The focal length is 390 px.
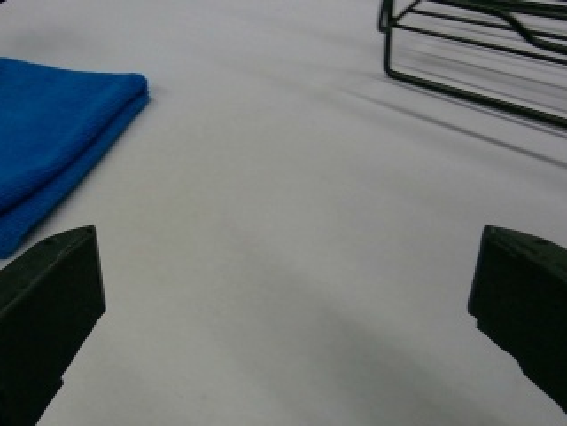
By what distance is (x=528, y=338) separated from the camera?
0.266 ft

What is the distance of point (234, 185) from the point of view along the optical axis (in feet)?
0.67

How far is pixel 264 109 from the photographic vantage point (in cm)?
24.4

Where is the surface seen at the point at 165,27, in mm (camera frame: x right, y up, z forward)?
(-106, 166, 336)

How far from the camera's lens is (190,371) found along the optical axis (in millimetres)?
146

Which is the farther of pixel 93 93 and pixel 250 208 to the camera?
pixel 93 93

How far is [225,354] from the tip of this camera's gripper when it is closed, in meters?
0.07

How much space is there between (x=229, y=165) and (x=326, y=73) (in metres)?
0.10

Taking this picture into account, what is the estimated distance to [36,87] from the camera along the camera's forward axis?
0.27 meters

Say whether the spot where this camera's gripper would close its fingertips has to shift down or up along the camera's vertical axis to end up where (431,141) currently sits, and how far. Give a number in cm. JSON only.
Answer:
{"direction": "up", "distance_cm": 4.4}

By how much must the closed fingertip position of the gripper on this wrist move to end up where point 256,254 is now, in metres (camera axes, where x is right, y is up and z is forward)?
(-0.012, -0.013, 0.064)

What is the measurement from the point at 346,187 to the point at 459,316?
7.7cm

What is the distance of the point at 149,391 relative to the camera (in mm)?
143

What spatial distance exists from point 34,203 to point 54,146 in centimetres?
4.5

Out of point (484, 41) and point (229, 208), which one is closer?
point (229, 208)

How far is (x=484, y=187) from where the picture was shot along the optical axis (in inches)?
7.35

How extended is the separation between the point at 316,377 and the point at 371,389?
0.76 inches

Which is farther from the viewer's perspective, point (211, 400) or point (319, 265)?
point (319, 265)

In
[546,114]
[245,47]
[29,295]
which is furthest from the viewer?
[245,47]

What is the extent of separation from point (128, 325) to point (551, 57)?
27.2cm

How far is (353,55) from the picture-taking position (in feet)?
0.88

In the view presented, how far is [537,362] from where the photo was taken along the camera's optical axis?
0.08 m

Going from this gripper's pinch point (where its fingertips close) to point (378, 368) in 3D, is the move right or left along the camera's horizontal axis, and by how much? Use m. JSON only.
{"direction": "right", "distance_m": 0.035}

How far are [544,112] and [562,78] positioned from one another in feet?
0.11

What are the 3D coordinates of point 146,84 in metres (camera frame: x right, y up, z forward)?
(-0.095, 0.089, 0.258)

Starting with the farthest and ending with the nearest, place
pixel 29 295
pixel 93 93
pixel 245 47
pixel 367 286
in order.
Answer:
pixel 245 47
pixel 93 93
pixel 367 286
pixel 29 295

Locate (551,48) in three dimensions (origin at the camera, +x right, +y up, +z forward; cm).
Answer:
(15.8, 9.7, 24.2)
